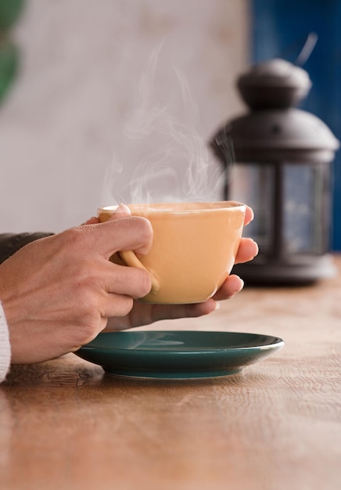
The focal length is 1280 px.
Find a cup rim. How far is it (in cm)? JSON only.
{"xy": [178, 207], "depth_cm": 97.7}
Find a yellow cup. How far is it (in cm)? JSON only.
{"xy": [185, 248], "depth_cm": 89.4}
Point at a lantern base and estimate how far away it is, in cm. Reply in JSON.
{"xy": [286, 270], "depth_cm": 162.3}
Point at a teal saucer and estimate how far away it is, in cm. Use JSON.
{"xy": [178, 352], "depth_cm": 87.9}
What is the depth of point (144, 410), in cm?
82.3
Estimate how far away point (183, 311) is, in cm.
101.2
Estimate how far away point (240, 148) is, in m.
1.68
